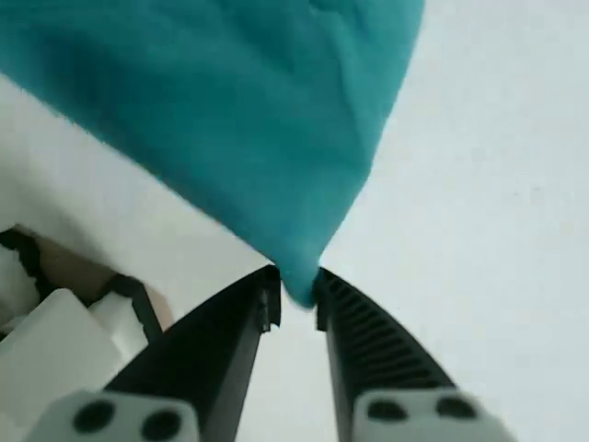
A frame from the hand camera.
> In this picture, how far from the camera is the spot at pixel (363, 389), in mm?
83 millimetres
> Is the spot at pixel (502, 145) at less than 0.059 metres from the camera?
nope
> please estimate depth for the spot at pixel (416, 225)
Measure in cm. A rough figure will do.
15 centimetres
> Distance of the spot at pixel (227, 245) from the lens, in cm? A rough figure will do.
17 centimetres
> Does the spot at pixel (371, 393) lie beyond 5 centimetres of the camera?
yep
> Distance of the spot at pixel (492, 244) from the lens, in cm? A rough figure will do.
15 centimetres
